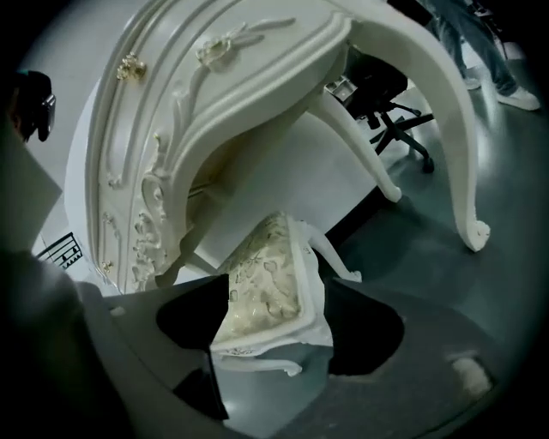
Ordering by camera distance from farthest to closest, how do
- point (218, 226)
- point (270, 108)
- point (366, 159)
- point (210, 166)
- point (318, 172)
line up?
point (218, 226) → point (318, 172) → point (366, 159) → point (210, 166) → point (270, 108)

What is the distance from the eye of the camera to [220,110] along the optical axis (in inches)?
2.95

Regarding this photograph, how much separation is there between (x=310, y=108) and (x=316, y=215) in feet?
1.405

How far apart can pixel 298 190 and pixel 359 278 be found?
0.426m

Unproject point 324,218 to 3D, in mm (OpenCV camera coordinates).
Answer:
(230, 11, 578)

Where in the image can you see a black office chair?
(390, 106)

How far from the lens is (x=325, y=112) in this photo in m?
0.346

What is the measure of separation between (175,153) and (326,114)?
46.2 centimetres

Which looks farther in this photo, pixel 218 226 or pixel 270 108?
pixel 218 226

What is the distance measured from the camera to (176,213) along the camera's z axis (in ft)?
0.432

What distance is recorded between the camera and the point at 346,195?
53.2 cm

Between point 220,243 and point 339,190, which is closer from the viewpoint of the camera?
point 339,190

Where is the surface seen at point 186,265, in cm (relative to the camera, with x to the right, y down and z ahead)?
(-46.9, 26.4, 58.6)

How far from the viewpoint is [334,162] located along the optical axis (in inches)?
19.07

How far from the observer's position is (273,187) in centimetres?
53.4

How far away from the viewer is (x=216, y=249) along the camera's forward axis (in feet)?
2.197

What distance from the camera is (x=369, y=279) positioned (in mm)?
383

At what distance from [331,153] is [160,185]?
1.805 feet
